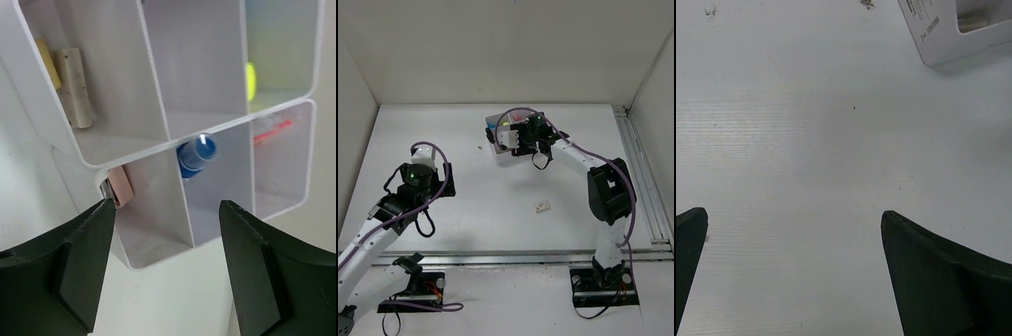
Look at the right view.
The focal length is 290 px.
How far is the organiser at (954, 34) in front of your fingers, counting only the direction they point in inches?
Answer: 9.1 in
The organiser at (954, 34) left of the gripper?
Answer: No
